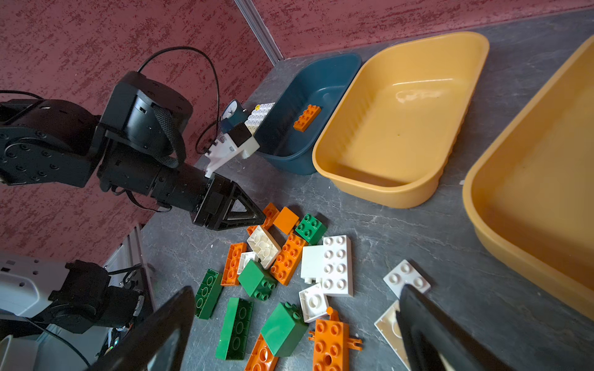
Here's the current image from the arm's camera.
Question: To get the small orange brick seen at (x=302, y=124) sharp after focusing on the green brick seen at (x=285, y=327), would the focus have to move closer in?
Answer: no

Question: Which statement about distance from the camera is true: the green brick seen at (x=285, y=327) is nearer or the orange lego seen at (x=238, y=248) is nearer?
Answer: the green brick is nearer

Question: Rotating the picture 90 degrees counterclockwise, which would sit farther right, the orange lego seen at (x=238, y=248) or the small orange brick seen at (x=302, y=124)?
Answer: the orange lego

